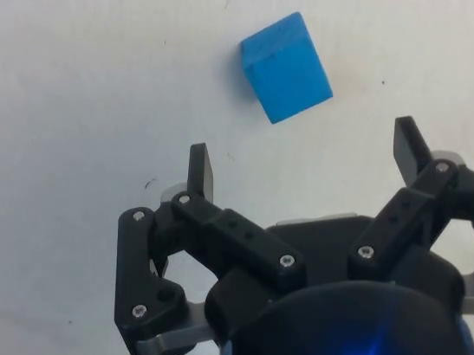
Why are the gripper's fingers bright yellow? They aren't yellow; they are black.
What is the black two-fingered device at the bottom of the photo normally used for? It is a gripper used for grasping and holding objects.
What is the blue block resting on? A plain whitish surface
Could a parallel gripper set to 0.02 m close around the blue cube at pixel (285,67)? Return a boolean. False
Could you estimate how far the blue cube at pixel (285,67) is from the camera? 0.359 m.
